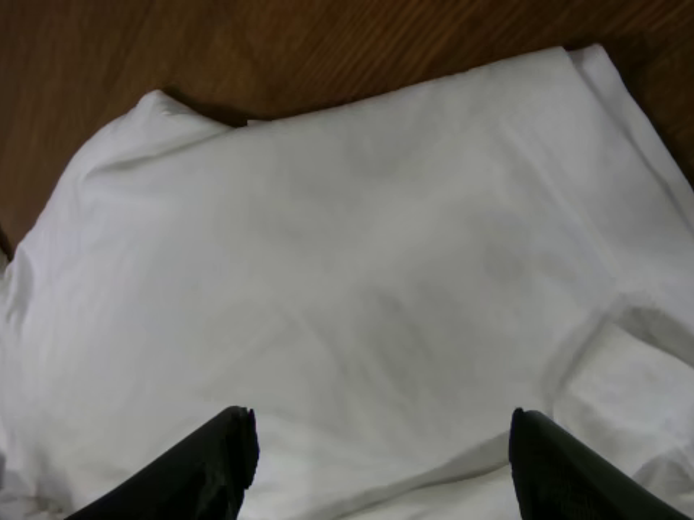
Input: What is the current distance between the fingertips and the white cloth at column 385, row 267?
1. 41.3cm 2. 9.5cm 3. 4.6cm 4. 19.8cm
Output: 2
